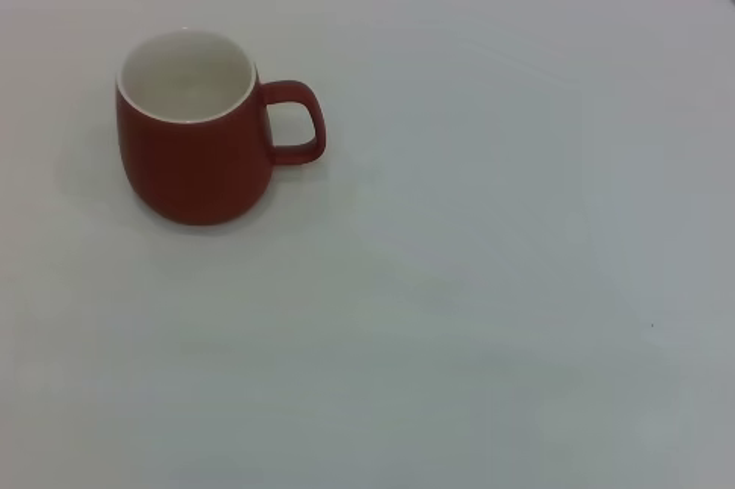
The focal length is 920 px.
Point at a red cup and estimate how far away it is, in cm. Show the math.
Position in the image: (199, 155)
Opposite edges: (148, 40), (263, 194)
Span in the image = √((263 − 148)² + (194 − 40)²) = 192 px
True span ≈ 10.9 cm
Depth = focal length × true span ÷ span in the image = 920 × 10.9 ÷ 192 = 52.2 cm
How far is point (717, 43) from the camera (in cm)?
68.9
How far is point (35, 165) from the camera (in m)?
0.602
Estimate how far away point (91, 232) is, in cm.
57.8
